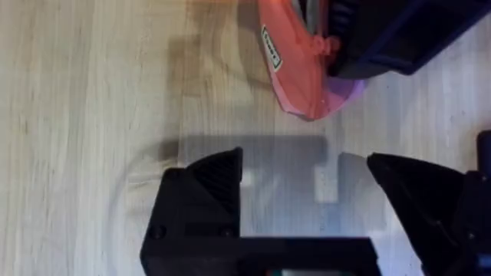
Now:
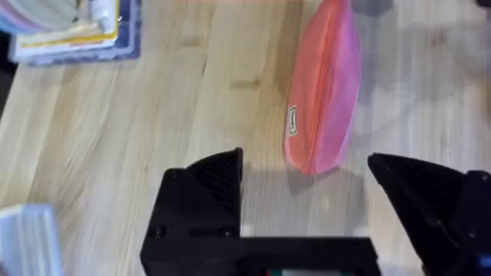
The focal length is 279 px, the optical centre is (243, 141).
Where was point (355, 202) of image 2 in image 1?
[332, 131]
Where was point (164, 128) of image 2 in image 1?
[46, 63]
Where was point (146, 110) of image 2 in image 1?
[13, 40]
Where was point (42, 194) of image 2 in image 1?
out of view
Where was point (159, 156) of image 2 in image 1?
[44, 106]
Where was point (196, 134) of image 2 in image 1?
[98, 67]
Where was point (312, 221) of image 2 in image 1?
[279, 166]
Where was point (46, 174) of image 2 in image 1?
out of view
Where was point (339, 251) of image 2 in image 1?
on the gripper
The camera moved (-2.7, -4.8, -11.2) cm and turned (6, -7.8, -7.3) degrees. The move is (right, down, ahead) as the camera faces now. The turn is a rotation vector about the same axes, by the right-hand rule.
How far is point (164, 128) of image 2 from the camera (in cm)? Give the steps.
Same point in image 1: (46, 63)
Lens distortion: small
Corrected for the turn = (46, 63) rotated by (-6, 7.8, 7.3) degrees = (111, 79)
Parallax in x = 111 − 164 = -53 px
Pixels from centre = 111 − 243 = -132 px
Depth = (focal length × move right − pixels from centre × move ahead) ÷ parallax = (279 × (-2.7) − (-132) × (-11.2)) ÷ (-53) = (-753.3 − 1478.4) ÷ (-53) = -2231.7 ÷ (-53) = 42.1 cm
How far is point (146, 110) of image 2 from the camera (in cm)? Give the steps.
Same point in image 1: (13, 40)
Lens distortion: small
Corrected for the turn = (13, 40) rotated by (-6, 7.8, 7.3) degrees = (88, 57)
Parallax in x = 88 − 146 = -58 px
Pixels from centre = 88 − 243 = -155 px
Depth = (focal length × move right − pixels from centre × move ahead) ÷ parallax = (279 × (-2.7) − (-155) × (-11.2)) ÷ (-58) = (-753.3 − 1736) ÷ (-58) = -2489.3 ÷ (-58) = 42.9 cm
